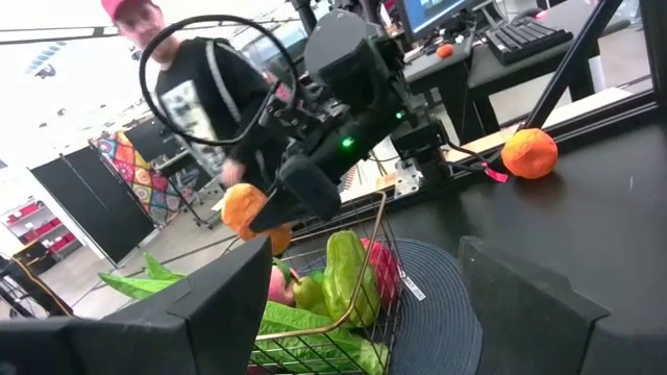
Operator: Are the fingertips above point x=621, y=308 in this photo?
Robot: Yes.
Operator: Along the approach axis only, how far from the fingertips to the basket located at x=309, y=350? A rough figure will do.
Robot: Approximately 17 centimeters.
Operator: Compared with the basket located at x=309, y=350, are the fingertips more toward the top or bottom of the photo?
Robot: Top.
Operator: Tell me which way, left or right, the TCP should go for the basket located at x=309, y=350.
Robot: Left.
